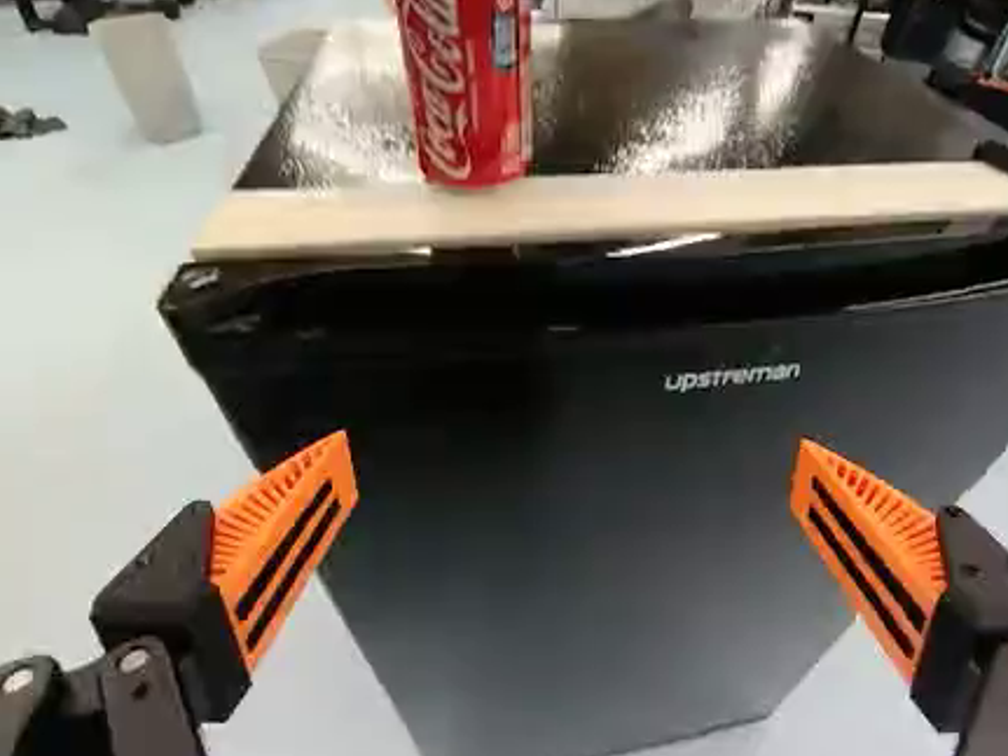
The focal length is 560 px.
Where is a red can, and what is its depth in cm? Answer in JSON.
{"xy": [468, 66], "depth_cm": 23.6}
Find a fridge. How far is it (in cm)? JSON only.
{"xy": [581, 560], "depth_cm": 37.6}
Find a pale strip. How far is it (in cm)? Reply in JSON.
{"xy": [744, 200], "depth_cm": 28.3}
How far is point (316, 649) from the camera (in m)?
0.82
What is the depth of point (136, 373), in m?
1.23
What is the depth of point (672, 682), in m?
0.59
